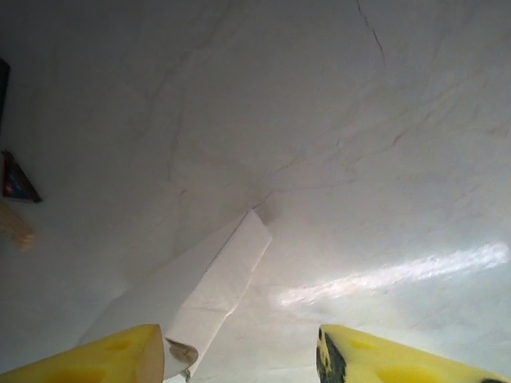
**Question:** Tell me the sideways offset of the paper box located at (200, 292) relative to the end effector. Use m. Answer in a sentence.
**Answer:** My estimate is 0.020 m left.

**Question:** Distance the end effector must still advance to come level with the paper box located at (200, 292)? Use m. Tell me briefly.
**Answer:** The paper box located at (200, 292): 0.093 m.

